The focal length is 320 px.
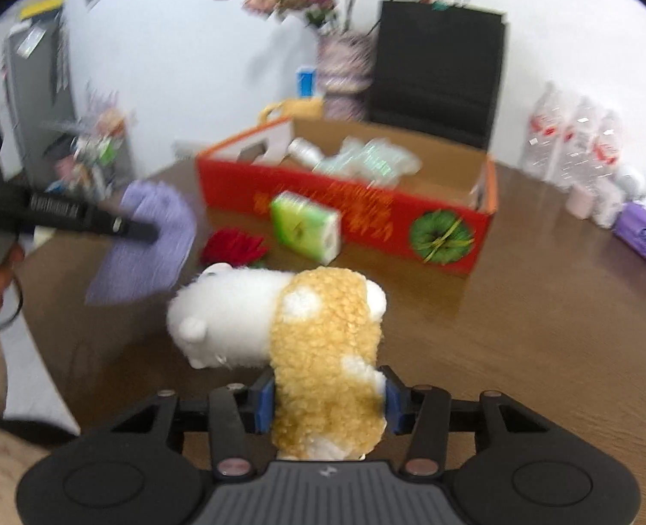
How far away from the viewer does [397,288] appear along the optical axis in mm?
276

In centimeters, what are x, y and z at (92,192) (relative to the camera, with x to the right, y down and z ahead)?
(-141.2, -47.4, 156.9)

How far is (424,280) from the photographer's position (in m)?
0.29

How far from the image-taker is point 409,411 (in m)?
0.09

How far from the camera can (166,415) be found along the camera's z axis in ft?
0.23

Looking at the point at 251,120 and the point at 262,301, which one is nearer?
the point at 262,301

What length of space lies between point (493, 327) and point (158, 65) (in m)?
1.52

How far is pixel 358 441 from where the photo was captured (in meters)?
0.11

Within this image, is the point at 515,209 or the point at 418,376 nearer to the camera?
the point at 418,376

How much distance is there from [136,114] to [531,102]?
5.584ft

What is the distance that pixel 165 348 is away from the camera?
0.22m

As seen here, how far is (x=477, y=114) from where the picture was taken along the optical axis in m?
0.50

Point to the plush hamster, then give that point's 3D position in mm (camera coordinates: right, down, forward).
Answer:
(282,318), at (-17, 24, 134)

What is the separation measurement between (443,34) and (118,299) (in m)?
0.64

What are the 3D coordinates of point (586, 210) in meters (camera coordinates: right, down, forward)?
(0.477, -0.111, 0.430)

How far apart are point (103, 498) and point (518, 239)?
1.450 ft

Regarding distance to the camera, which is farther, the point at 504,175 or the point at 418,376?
the point at 504,175

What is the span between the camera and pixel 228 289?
0.15m
